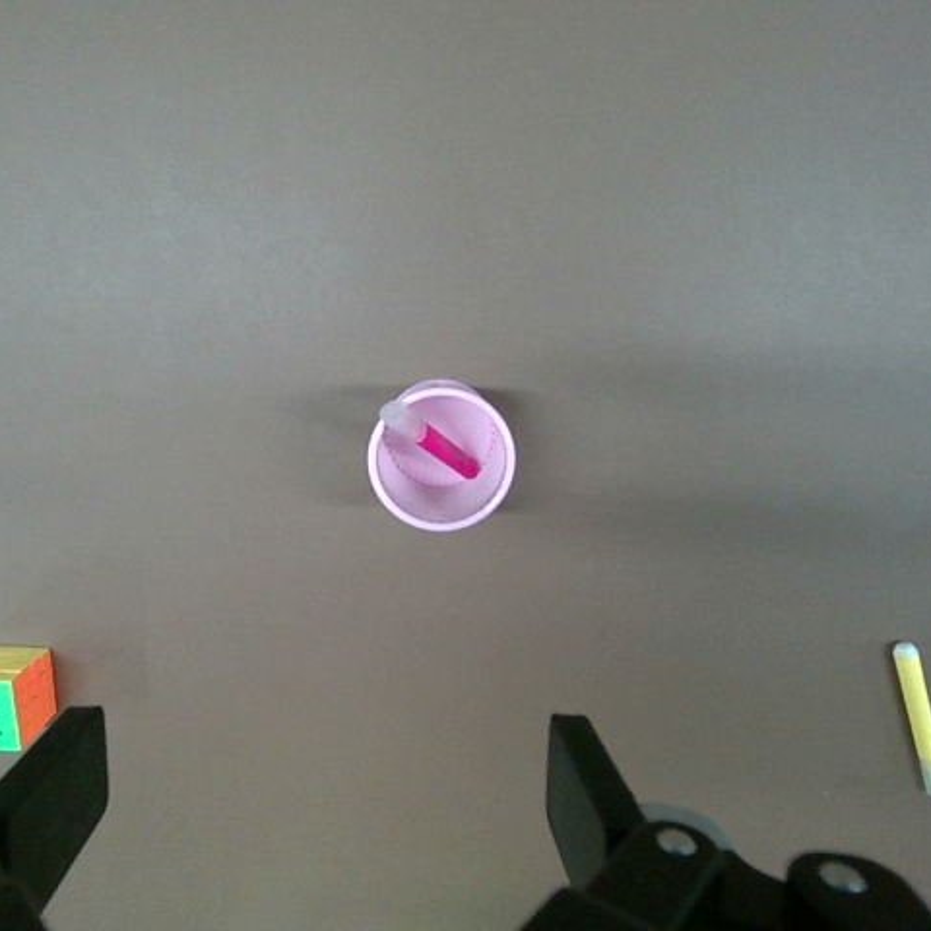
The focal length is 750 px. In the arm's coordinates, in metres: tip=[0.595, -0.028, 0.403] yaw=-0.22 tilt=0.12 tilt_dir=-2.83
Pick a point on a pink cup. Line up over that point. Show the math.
Pink cup: at (417, 485)
Where the gripper would land: (414, 479)
Offset right in the picture ~ 0.002 m
Offset up in the picture ~ -0.005 m
Picture right, in the arm's axes = (cos(yaw), sin(yaw)) = (cos(-0.22), sin(-0.22)) = (0.976, -0.218)
Picture up, in the arm's axes = (-sin(yaw), cos(yaw)) = (0.218, 0.976)
Move = offset right * picture right + offset up * picture up = 0.002 * (0.976, -0.218) + (-0.005) * (0.218, 0.976) = (0.001, -0.005) m
New position = tip + move = (0.595, -0.028) + (0.001, -0.005) = (0.596, -0.033) m
Distance to move = sqrt(0.001**2 + (-0.005)**2) = 0.005 m
Lined up before moving (within 0.02 m)? 0.005 < 0.02, so yes
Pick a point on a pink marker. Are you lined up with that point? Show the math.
Pink marker: at (400, 417)
Where the gripper would land: (414, 479)
Offset right in the picture ~ -0.004 m
Offset up in the picture ~ 0.053 m
Picture right, in the arm's axes = (cos(yaw), sin(yaw)) = (cos(-0.22), sin(-0.22)) = (0.976, -0.218)
Picture up, in the arm's axes = (-sin(yaw), cos(yaw)) = (0.218, 0.976)
Move = offset right * picture right + offset up * picture up = -0.004 * (0.976, -0.218) + 0.053 * (0.218, 0.976) = (0.008, 0.053) m
New position = tip + move = (0.595, -0.028) + (0.008, 0.053) = (0.603, 0.025) m
Distance to move = sqrt(0.008**2 + 0.053**2) = 0.054 m
Lined up (within 0.02 m)? 0.054 >= 0.02, so no
